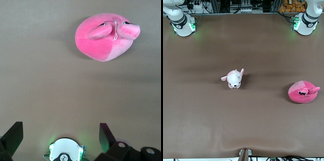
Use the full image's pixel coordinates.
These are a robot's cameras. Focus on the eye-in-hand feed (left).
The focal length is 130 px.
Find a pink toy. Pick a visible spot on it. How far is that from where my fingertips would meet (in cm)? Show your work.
Where the fingertips would meet: pixel (61, 131), depth ~ 16.4 cm
Pink toy: pixel (102, 43), depth ~ 35.3 cm
Ahead = object depth - fingertip depth = 35.3 - 16.4 = 18.9 cm
Right of the fingertips ~ 9.9 cm
Down from the fingertips ~ -16.5 cm
Total distance = sqrt(ahead**2 + right**2 + down**2) = sqrt(18.9**2 + 9.9**2 + (-16.5)**2) = 27.0 cm
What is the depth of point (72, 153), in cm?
65.2
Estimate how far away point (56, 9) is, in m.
0.457
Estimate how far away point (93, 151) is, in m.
0.687
